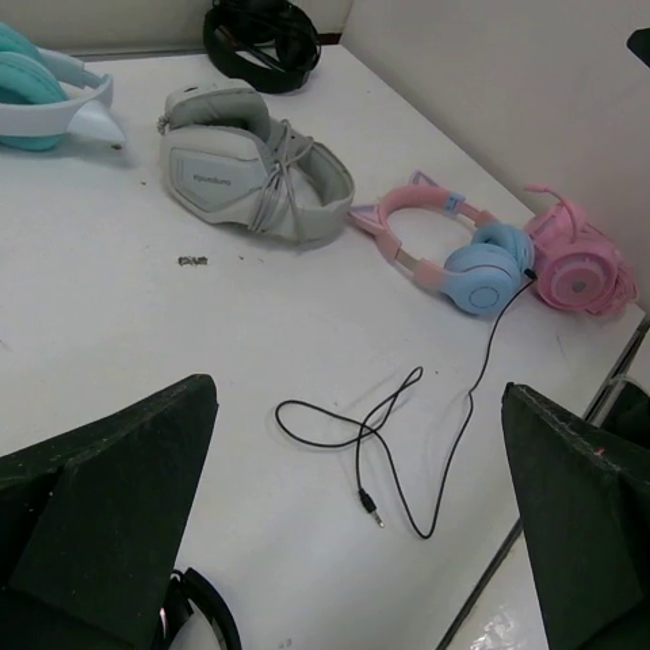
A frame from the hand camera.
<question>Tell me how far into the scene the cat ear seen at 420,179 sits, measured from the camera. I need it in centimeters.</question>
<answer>approximately 73.1 centimeters</answer>
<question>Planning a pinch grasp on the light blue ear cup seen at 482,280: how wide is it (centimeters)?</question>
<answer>approximately 8.2 centimeters</answer>
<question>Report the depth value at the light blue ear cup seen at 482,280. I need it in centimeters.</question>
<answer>approximately 58.4 centimeters</answer>
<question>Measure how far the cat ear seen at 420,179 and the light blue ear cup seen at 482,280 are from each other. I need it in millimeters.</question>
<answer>approximately 220 millimeters</answer>
